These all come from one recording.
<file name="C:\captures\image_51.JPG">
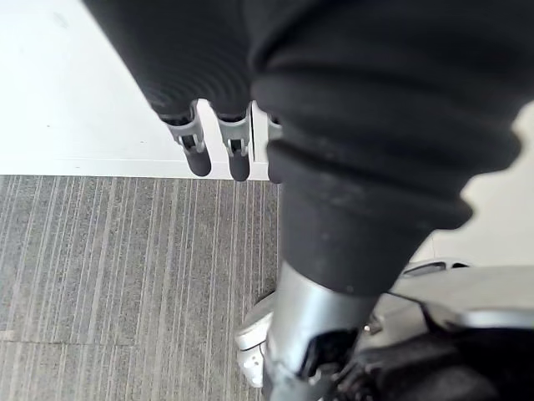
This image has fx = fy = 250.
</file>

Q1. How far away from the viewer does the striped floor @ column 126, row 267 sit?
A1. approx. 57.1 centimeters

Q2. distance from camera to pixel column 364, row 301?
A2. approx. 6.6 centimeters

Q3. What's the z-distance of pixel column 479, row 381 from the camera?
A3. approx. 8.9 centimeters

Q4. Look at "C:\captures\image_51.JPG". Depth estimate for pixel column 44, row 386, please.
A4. approx. 50.4 centimeters

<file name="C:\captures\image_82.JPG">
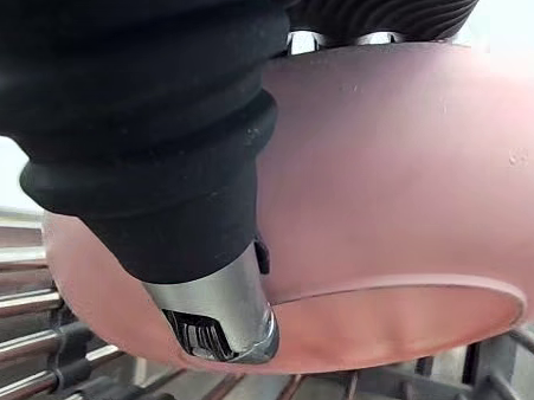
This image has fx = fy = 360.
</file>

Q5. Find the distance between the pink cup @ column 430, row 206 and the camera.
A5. approx. 8.3 centimeters

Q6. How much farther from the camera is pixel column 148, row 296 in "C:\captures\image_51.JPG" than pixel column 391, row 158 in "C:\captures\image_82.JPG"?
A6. 47.9 centimeters

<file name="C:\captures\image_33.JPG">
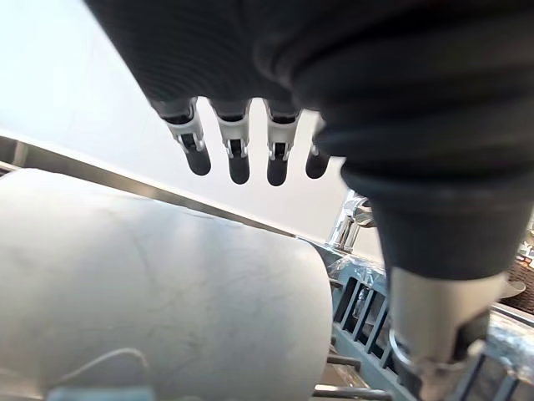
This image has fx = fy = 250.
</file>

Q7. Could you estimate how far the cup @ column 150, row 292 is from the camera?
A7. approx. 7.5 centimeters

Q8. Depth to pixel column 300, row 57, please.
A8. approx. 5.4 centimeters

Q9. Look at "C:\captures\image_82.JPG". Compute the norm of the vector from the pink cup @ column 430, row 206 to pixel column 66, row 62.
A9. approx. 7.5 centimeters

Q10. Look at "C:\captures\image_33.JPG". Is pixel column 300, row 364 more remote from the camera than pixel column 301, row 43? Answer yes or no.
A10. yes

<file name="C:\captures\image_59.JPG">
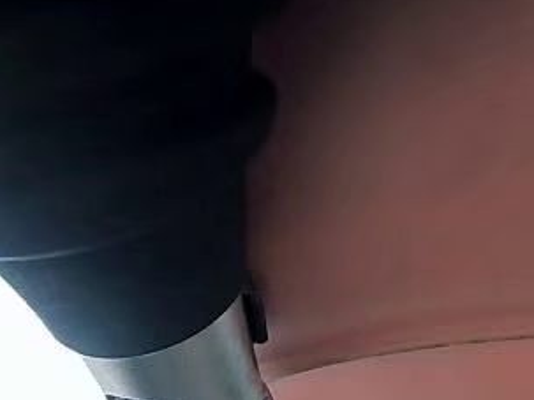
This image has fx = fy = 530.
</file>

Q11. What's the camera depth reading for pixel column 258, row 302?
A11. approx. 9.2 centimeters

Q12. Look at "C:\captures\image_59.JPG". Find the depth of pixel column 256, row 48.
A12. approx. 8.1 centimeters

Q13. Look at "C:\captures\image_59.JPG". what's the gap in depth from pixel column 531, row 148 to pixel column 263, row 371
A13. approx. 2.9 centimeters

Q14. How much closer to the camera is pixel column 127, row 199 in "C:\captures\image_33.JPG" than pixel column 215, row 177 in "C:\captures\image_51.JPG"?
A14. 54.3 centimeters

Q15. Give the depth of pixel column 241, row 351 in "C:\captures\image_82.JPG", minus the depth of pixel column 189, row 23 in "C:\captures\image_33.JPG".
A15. 3.7 centimeters

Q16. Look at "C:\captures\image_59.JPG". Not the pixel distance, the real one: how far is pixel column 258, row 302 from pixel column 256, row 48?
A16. approx. 4.1 centimeters

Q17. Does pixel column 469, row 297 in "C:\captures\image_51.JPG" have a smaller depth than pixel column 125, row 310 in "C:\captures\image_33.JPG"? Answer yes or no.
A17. no

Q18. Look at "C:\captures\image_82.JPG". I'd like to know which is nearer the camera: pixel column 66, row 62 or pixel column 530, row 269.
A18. pixel column 66, row 62

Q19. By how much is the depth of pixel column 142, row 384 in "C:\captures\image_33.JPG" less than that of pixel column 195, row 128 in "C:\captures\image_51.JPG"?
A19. 7.9 centimeters

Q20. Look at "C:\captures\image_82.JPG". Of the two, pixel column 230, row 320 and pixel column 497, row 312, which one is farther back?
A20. pixel column 497, row 312

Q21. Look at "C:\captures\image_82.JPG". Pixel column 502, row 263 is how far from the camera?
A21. approx. 9.1 centimeters

